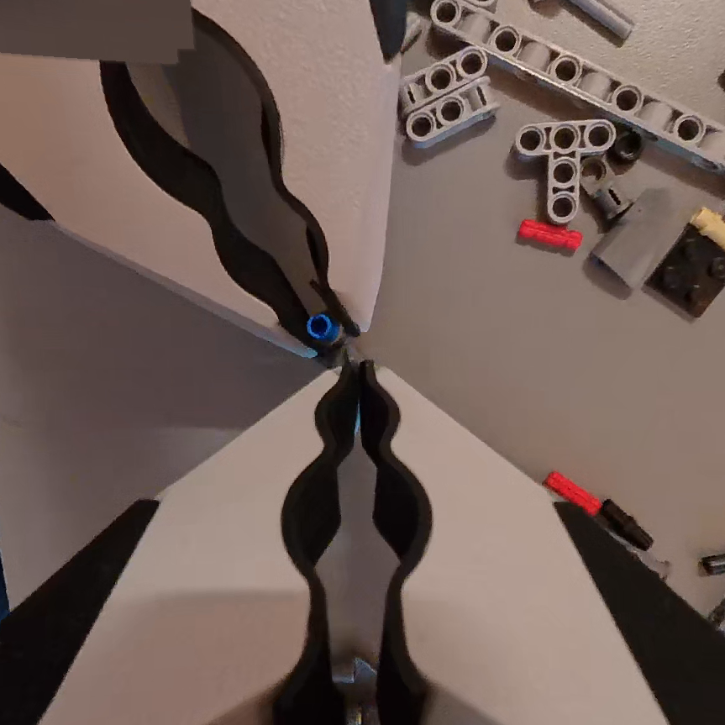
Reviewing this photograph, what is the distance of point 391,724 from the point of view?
8.2 cm

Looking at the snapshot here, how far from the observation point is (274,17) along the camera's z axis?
101mm

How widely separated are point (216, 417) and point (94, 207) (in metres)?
0.090

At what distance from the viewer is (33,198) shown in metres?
0.112

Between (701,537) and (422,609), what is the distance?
0.440 ft

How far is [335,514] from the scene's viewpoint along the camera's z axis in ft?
0.358

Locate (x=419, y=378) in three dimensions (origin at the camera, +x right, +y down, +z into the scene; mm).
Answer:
(16, 5, 187)

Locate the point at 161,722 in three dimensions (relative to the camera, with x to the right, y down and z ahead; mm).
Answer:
(-19, 35, 62)

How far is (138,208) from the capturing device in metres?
0.116

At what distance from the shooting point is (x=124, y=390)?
0.651ft

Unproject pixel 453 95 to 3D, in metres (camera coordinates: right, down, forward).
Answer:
(0.022, -0.064, 0.174)

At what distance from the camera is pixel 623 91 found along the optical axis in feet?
0.557

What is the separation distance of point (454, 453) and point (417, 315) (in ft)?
0.285

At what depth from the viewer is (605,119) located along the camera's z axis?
17.5 centimetres

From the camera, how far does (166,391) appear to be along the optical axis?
0.645ft
